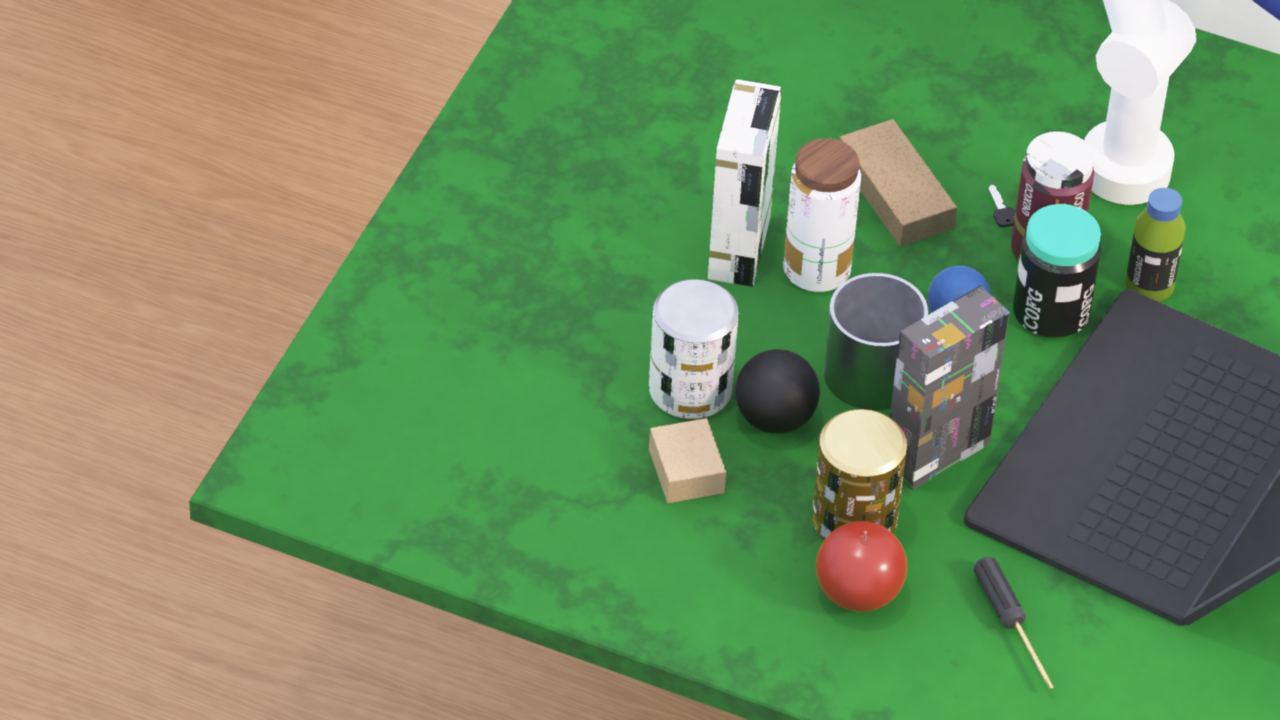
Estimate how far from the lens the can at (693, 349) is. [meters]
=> 3.83
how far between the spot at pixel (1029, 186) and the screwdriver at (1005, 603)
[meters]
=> 0.42
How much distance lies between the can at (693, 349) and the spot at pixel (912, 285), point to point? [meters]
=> 0.22
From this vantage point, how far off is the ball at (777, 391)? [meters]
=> 3.84
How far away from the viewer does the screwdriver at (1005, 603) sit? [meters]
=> 3.75
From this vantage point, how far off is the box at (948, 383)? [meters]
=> 3.78
